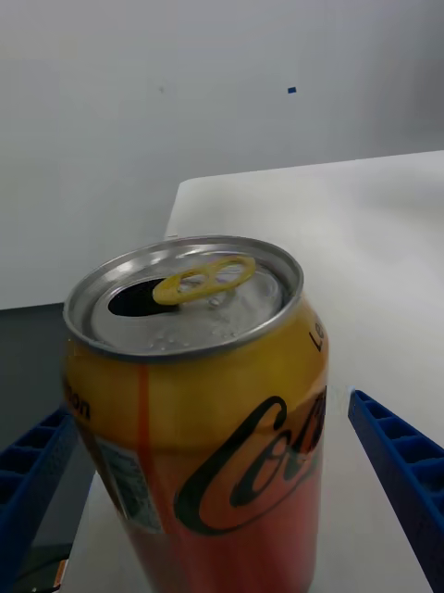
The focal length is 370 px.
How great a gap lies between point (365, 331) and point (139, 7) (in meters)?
1.350

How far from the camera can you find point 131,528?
0.296ft

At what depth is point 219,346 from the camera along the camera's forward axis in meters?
0.067

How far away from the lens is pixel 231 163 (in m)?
1.431

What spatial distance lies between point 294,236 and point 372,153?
48.35 inches

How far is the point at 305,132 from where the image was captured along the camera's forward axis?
1378 millimetres

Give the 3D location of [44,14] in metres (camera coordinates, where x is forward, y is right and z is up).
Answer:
(1.138, -0.548, 0.901)

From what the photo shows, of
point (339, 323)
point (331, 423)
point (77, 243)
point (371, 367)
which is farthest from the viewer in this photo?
point (77, 243)

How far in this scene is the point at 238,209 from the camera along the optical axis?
1.730ft

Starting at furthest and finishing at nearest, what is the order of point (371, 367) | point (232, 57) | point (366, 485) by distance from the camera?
point (232, 57), point (371, 367), point (366, 485)

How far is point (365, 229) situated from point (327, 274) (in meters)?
0.136

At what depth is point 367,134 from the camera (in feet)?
4.525

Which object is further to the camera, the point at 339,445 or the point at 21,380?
the point at 21,380

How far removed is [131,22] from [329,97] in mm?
721

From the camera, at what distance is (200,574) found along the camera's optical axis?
91 millimetres

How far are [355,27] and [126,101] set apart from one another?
2.677 feet

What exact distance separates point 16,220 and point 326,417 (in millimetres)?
1606

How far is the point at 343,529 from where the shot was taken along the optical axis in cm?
14.4

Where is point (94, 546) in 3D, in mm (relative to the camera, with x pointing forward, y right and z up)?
(143, -49, -98)

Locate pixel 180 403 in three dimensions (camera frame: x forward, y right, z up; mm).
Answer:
(64, -7, -18)

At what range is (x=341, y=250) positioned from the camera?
0.382 m

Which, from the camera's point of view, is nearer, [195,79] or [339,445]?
[339,445]

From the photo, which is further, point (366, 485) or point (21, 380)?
point (21, 380)
